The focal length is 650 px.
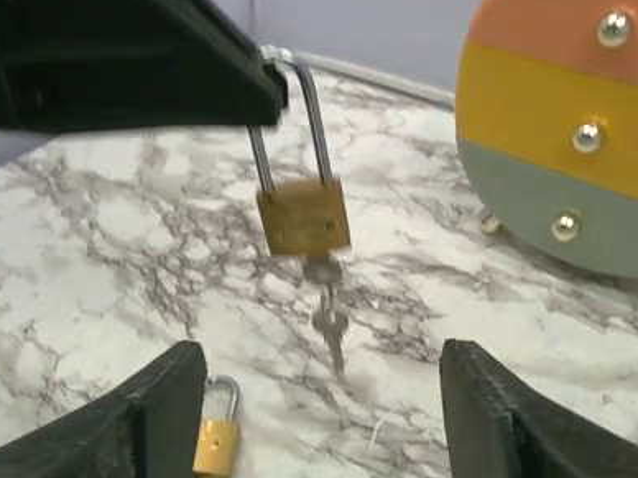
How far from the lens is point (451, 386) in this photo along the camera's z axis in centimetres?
13.1

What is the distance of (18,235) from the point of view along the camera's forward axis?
2.051 ft

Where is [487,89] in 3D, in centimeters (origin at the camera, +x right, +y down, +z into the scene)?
(12.6, -11.1, 48.2)

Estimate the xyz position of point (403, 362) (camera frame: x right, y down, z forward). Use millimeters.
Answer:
(62, 90, 469)

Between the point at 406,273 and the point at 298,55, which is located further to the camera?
the point at 298,55

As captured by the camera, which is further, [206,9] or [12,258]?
[12,258]

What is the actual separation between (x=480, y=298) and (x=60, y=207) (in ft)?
1.378

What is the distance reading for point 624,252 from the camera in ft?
1.539

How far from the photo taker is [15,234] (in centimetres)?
62.8

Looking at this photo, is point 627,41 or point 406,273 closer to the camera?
point 627,41

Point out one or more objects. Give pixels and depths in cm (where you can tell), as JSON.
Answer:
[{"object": "brass padlock", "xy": [305, 217], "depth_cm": 22.6}, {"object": "key", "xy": [331, 316]}]

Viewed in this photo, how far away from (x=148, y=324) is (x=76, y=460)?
0.452 m

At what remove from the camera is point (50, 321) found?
0.531 metres

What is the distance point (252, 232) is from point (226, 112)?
1.309ft

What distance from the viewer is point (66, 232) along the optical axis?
24.57 inches

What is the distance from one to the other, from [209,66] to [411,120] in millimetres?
571

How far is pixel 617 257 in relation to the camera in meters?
0.475

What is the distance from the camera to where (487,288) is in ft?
1.709
